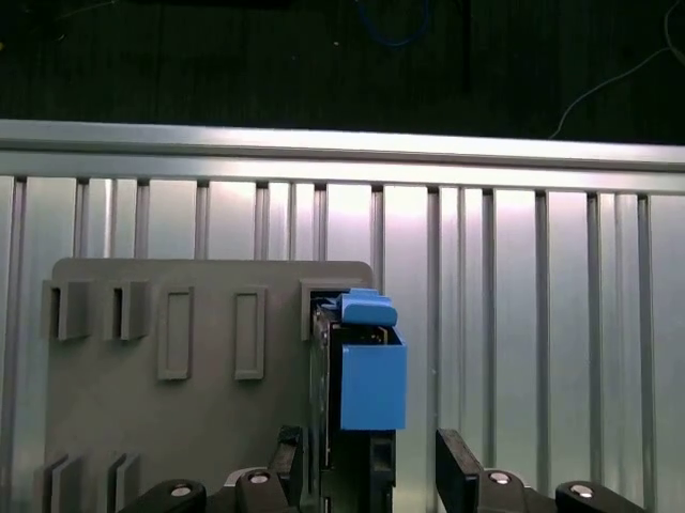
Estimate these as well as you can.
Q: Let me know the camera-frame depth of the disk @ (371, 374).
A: 13.1 centimetres
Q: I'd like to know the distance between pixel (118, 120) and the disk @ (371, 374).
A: 119.7 centimetres
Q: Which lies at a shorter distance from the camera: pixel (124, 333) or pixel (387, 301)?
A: Pixel (387, 301)
